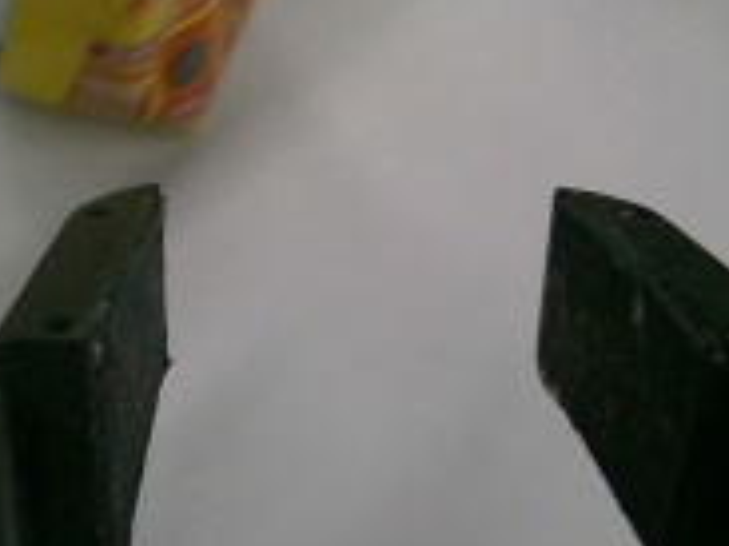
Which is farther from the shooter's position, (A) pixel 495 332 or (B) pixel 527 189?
(B) pixel 527 189

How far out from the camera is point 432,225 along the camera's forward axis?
0.211 meters

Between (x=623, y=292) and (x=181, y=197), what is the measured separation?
4.72 inches

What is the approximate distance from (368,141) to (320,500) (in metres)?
0.088

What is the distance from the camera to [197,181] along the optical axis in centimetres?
19.0

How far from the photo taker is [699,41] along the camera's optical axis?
281mm

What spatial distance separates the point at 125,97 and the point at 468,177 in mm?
93

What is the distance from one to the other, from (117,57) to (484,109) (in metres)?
0.114

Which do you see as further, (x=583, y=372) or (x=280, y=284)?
(x=280, y=284)

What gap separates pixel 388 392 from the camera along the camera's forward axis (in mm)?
188

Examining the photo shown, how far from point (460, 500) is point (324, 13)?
12.6cm

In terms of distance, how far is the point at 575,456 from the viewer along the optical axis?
20.0cm

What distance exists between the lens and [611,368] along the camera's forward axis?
0.300ft

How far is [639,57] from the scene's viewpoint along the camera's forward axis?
26.7 centimetres

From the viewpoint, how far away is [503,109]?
0.776ft

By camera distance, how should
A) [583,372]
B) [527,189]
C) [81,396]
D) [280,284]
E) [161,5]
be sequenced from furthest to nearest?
[527,189]
[280,284]
[161,5]
[583,372]
[81,396]

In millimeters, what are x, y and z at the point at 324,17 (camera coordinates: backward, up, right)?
(-225, 67, -11)

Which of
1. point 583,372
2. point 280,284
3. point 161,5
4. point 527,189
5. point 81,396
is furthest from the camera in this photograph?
point 527,189

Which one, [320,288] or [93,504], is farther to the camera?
[320,288]

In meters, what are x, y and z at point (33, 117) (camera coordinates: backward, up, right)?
(-0.181, 0.034, -0.072)

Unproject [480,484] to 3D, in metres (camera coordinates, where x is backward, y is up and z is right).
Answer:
(-0.188, -0.044, 0.024)

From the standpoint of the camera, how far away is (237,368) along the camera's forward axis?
0.176 meters

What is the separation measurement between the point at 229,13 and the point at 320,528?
0.107 m
